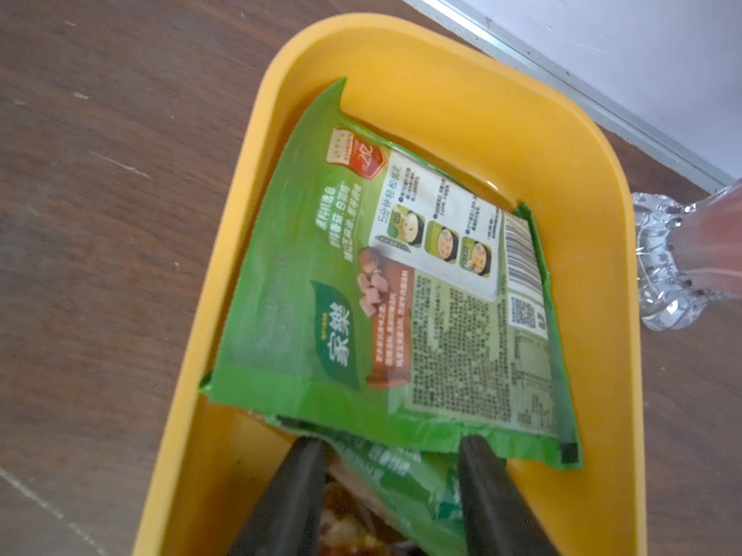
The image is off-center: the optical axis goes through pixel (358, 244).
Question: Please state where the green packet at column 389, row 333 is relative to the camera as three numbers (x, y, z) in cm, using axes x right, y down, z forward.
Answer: [0.6, 3.0, 12.8]

